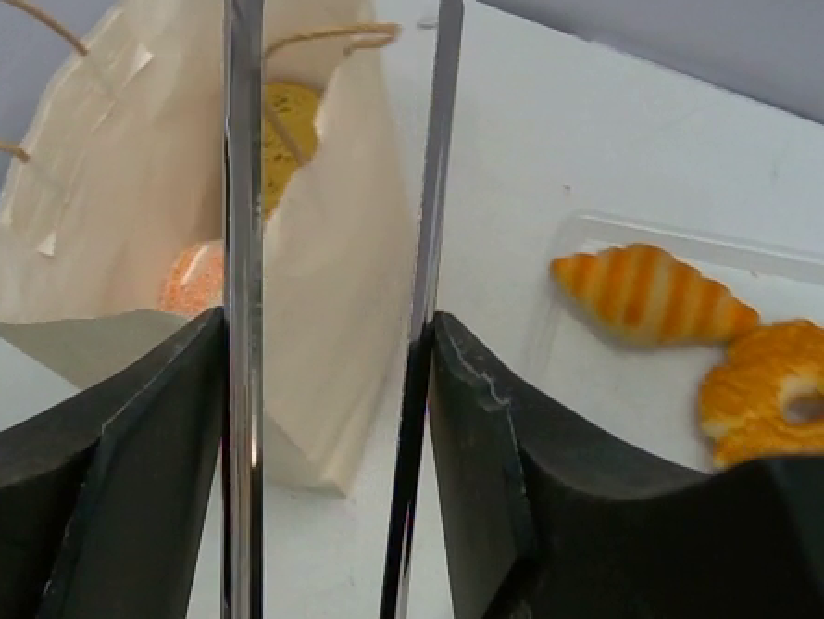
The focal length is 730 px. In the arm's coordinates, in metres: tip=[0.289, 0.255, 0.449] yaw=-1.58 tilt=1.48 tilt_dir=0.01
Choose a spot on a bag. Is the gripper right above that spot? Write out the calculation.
Bag: pixel (112, 189)
Going straight down, the gripper lands at: (478, 612)
Error right in the picture ≈ -0.194 m
Error up in the picture ≈ 0.214 m
Picture right, in the arm's axes = (cos(yaw), sin(yaw)) = (cos(-1.58), sin(-1.58)) = (-0.009, -1.000)
Picture up, in the arm's axes = (-sin(yaw), cos(yaw)) = (1.000, -0.009)
Move = error right * picture right + error up * picture up = -0.194 * (-0.009, -1.000) + 0.214 * (1.000, -0.009) = (0.216, 0.192) m
Target = tip + move = (0.289, 0.255) + (0.216, 0.192) = (0.505, 0.447) m
Length of the move = sqrt(0.216^2 + 0.192^2) = 0.289 m
Lined up (within 0.02 m)? 0.289 >= 0.02, so no
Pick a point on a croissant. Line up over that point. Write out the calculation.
Croissant: pixel (643, 293)
Going straight down, the gripper lands at: (478, 612)
Error right in the picture ≈ 0.142 m
Error up in the picture ≈ 0.202 m
Picture right, in the arm's axes = (cos(yaw), sin(yaw)) = (cos(-1.58), sin(-1.58)) = (-0.009, -1.000)
Picture up, in the arm's axes = (-sin(yaw), cos(yaw)) = (1.000, -0.009)
Move = error right * picture right + error up * picture up = 0.142 * (-0.009, -1.000) + 0.202 * (1.000, -0.009) = (0.201, -0.144) m
Target = tip + move = (0.289, 0.255) + (0.201, -0.144) = (0.490, 0.111) m
Length of the move = sqrt(0.201^2 + (-0.144)^2) = 0.247 m
Already lined up (within 0.02 m)? 0.247 >= 0.02, so no
